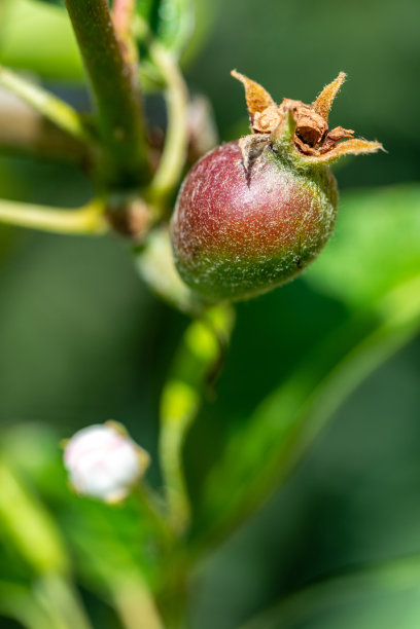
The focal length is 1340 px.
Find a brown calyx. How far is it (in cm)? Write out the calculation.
Pixel: (304, 119)
Opposite edges: (232, 74), (375, 150)
Size in the image = √((375 − 232)² + (150 − 74)²) = 162 px
Real size ≈ 1.4 cm
Depth = focal length × real size / size in the image = 1340 × 1.4 / 162 = 11.6 cm
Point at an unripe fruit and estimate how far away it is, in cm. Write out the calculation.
Pixel: (261, 197)
Opposite edges: (200, 294), (342, 74)
Size in the image = √((342 − 200)² + (294 − 74)²) = 262 px
Real size ≈ 2.4 cm
Depth = focal length × real size / size in the image = 1340 × 2.4 / 262 = 12.3 cm
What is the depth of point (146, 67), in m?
0.158
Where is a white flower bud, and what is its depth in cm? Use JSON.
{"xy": [104, 461], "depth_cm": 15.1}
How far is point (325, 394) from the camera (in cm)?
16.4
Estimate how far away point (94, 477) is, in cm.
15.3
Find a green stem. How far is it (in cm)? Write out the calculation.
Pixel: (188, 403)
Opposite edges: (170, 524), (209, 310)
Size in the image = √((209 − 170)² + (524 − 310)²) = 218 px
Real size ≈ 2.6 cm
Depth = focal length × real size / size in the image = 1340 × 2.6 / 218 = 16.0 cm
